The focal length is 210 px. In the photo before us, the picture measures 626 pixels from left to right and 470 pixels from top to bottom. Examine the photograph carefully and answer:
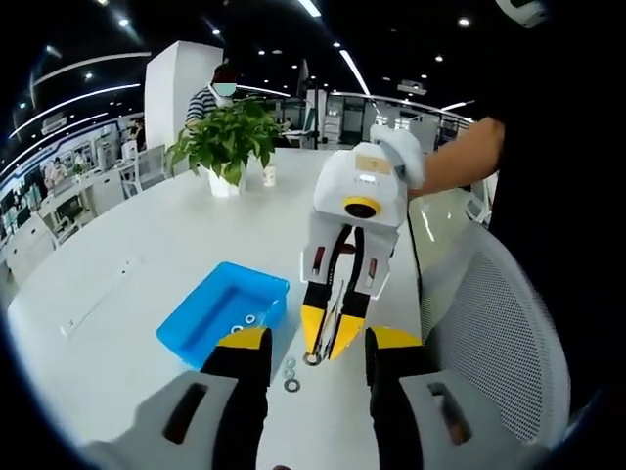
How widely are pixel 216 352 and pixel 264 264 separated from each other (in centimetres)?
32.3

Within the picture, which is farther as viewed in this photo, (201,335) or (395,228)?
(201,335)

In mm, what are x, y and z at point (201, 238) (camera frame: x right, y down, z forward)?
(-281, 6, 450)

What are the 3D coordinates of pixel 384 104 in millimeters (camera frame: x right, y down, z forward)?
(1940, -3767, 4829)

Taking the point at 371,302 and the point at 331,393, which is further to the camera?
the point at 371,302

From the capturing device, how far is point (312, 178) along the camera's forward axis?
0.901 meters

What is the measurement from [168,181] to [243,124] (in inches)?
26.64

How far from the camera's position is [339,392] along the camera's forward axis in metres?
0.192

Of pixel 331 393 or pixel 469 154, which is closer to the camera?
pixel 331 393

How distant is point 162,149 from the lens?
1844 millimetres

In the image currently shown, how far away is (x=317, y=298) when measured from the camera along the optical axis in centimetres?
17.5

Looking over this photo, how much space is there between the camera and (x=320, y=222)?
0.191 metres

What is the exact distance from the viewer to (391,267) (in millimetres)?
398

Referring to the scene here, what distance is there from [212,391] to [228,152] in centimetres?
64.4

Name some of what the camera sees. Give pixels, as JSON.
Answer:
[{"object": "washer", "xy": [310, 360]}]

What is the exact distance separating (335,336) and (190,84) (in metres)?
3.605

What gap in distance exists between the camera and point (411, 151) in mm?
131

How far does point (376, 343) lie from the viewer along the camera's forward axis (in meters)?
0.084
